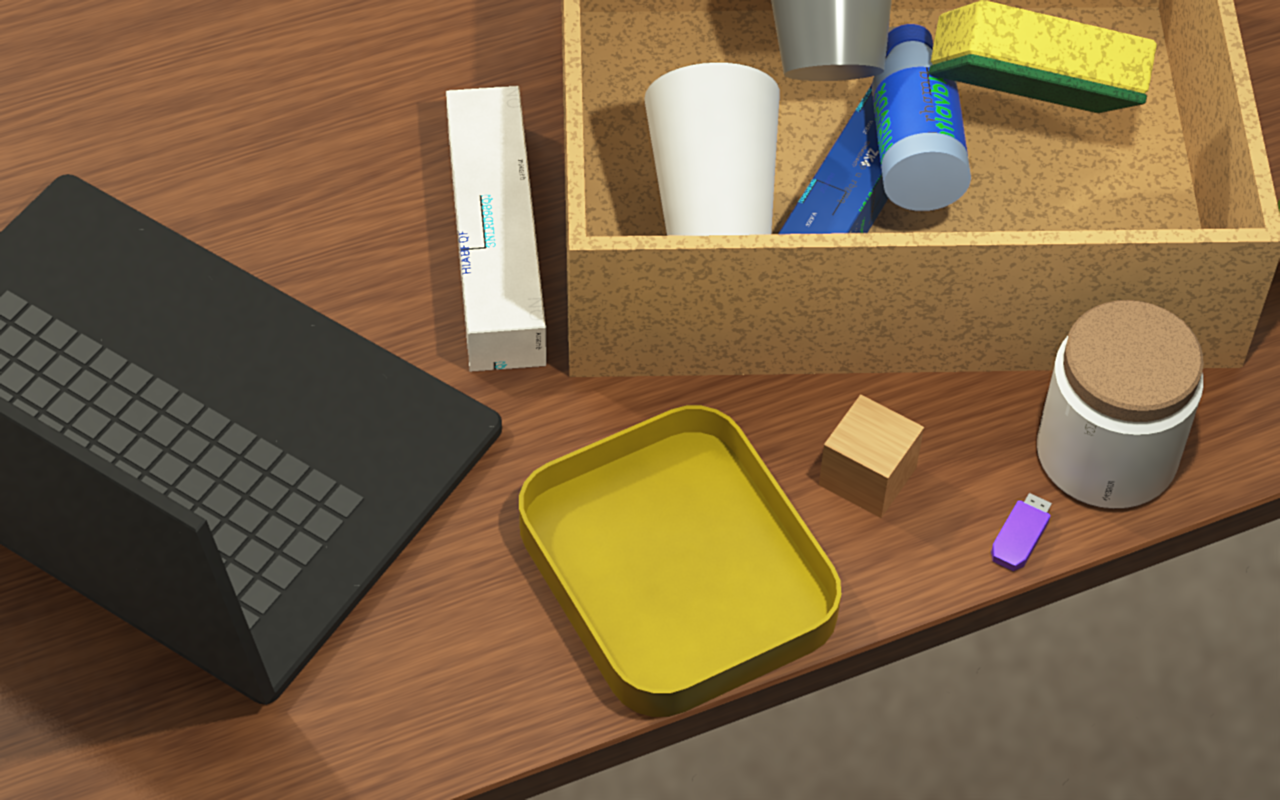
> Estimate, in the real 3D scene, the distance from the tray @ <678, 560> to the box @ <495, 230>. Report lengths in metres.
0.24 meters
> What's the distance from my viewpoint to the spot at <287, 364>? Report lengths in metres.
1.60 meters
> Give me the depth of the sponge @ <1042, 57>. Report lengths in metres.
1.56 meters
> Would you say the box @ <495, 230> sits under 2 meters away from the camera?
yes
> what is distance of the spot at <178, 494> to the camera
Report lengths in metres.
1.54 meters
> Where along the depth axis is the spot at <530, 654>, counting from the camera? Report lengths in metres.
1.50 meters
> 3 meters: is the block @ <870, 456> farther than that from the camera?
no
